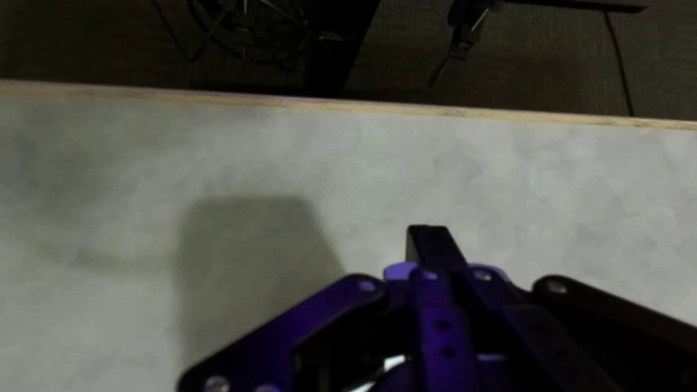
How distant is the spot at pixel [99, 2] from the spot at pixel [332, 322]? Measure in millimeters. 1406
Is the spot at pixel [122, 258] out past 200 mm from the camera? Yes
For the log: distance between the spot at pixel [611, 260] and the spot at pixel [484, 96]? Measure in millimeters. 978
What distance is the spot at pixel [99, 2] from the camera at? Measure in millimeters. 1219
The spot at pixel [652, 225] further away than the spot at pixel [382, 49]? No
